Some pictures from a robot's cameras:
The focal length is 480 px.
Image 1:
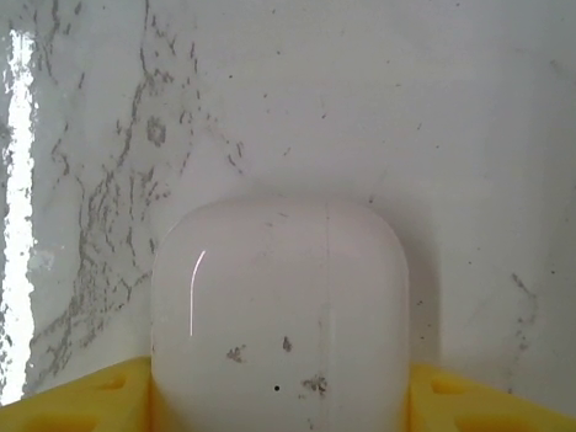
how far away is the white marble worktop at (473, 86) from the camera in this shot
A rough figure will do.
Roughly 10 cm.
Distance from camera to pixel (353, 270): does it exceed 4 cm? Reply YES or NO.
YES.
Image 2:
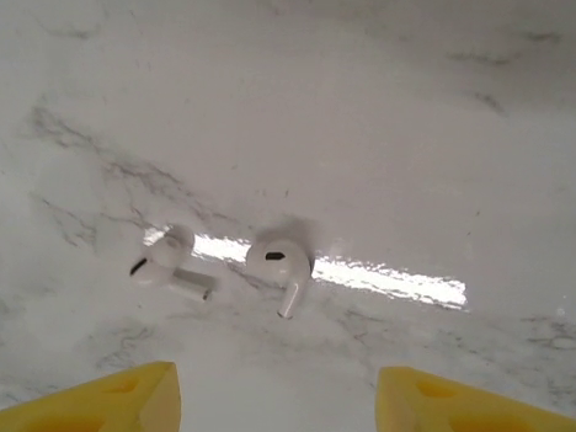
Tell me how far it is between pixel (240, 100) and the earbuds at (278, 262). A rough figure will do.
Roughly 6 cm.
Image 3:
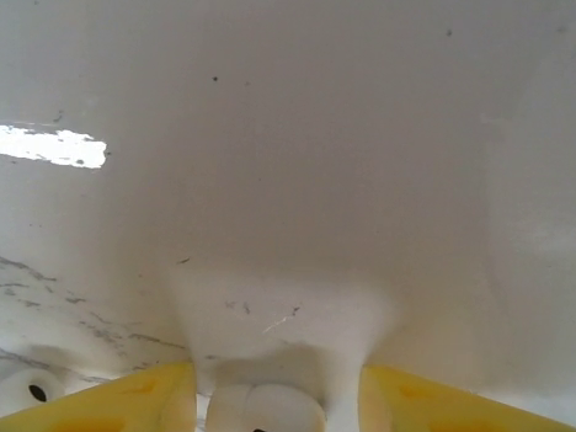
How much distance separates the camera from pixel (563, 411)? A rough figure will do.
Roughly 10 cm.
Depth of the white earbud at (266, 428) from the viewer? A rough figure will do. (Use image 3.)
Roughly 8 cm.
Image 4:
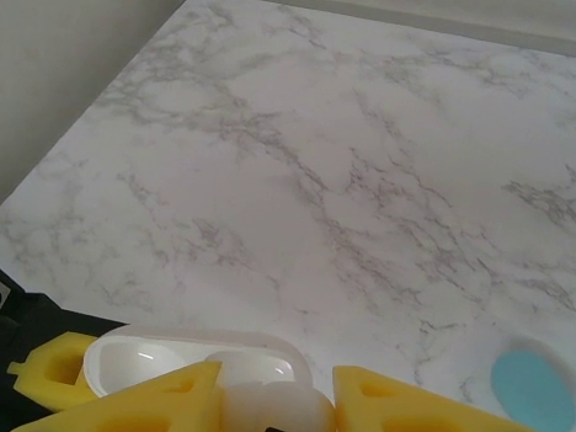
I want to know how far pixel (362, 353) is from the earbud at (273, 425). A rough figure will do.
Roughly 34 cm.
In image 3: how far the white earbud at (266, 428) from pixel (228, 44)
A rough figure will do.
Roughly 6 cm.
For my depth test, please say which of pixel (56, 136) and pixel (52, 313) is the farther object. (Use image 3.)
Pixel (52, 313).
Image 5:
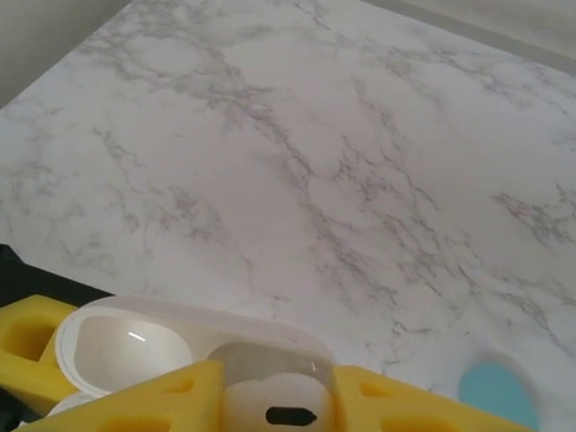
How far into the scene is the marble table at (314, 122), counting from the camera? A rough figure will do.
Roughly 51 cm.
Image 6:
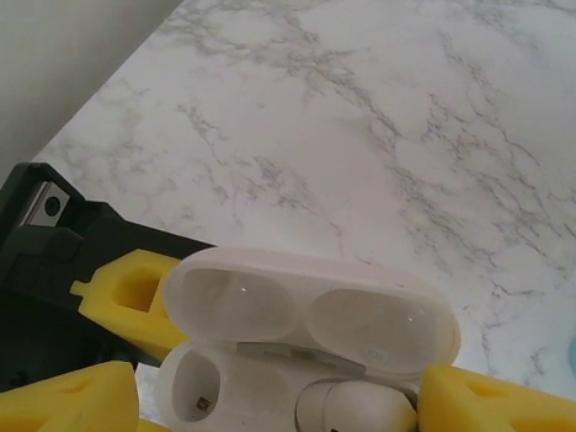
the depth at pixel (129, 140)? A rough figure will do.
Roughly 58 cm.
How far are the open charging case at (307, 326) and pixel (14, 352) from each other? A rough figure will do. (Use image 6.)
Roughly 8 cm.
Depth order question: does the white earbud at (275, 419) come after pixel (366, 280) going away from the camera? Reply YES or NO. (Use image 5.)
NO.
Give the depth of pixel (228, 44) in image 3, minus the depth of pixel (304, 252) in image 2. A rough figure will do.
-12 cm.
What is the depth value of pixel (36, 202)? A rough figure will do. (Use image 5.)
Roughly 51 cm.
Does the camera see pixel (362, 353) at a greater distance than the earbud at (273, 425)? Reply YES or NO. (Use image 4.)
YES.
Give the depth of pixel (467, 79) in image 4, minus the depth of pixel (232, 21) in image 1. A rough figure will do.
41 cm.
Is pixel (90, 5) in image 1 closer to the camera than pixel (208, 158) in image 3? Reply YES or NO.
NO.
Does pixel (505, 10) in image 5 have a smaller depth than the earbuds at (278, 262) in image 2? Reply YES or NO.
NO.
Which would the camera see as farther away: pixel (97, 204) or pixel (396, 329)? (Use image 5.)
Pixel (97, 204).
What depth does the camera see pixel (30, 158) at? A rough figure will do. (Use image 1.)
Roughly 10 cm.
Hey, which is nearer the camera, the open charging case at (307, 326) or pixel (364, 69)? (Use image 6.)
The open charging case at (307, 326).
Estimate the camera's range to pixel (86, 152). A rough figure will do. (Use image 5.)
Roughly 54 cm.
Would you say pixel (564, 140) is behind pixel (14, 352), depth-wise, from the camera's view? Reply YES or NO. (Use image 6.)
YES.
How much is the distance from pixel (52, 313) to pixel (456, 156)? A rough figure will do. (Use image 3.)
Roughly 7 cm.
